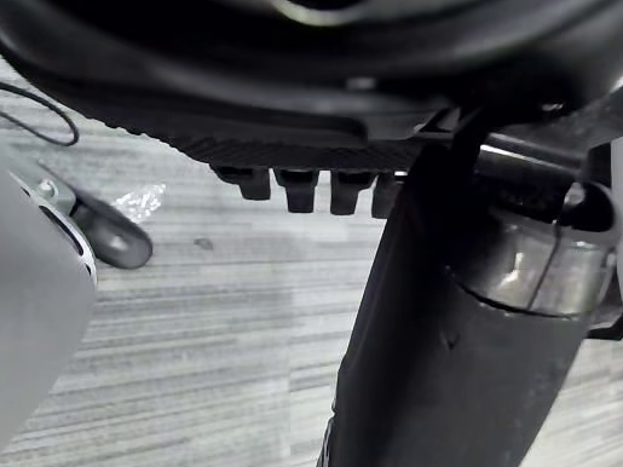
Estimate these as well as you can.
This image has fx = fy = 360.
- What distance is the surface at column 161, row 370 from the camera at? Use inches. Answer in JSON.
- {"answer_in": 22.2}
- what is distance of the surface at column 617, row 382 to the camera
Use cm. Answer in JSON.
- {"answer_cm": 124.6}
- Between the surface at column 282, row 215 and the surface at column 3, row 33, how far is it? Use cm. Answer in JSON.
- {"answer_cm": 57.1}
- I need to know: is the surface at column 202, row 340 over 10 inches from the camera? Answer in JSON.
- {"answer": true}
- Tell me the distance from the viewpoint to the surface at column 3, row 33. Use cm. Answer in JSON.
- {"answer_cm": 5.0}
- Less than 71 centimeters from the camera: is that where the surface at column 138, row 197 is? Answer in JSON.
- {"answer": true}
